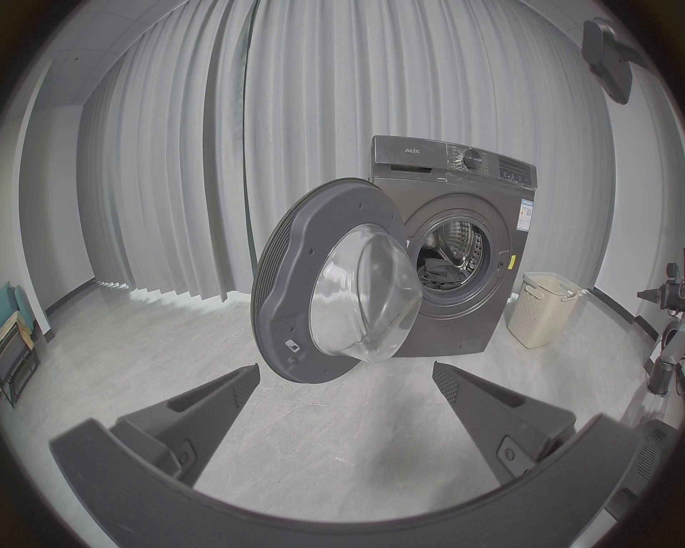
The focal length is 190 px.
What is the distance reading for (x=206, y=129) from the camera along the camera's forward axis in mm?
720

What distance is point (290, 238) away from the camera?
9.76 inches

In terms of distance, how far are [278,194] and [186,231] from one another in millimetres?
605

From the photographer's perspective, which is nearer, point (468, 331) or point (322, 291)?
point (322, 291)

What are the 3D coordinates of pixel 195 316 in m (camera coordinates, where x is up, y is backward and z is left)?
(-0.291, -1.029, 0.974)

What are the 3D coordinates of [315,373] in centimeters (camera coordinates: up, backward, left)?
(-19.9, -34.0, 5.0)

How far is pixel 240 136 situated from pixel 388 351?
1248mm

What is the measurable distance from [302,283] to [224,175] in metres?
1.06

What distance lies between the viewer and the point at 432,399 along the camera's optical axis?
0.57 m

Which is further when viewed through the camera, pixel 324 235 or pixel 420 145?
pixel 420 145

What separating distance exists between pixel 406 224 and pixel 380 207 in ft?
0.70

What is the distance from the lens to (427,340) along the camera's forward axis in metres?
0.71

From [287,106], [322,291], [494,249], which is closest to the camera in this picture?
[322,291]

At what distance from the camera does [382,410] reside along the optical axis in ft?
1.81

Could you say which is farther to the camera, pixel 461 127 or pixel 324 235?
pixel 461 127

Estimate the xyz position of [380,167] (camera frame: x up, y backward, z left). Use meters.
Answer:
(0.300, -0.474, -0.112)

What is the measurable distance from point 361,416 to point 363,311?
0.51 m

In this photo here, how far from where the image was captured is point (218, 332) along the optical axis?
0.91 metres

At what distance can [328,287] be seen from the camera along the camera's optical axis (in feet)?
0.94

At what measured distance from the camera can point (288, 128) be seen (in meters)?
0.84

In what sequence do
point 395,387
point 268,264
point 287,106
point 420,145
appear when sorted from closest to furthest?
1. point 268,264
2. point 420,145
3. point 395,387
4. point 287,106

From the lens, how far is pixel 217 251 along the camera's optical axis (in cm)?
102.0

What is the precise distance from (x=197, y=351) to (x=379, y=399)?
90.0 centimetres
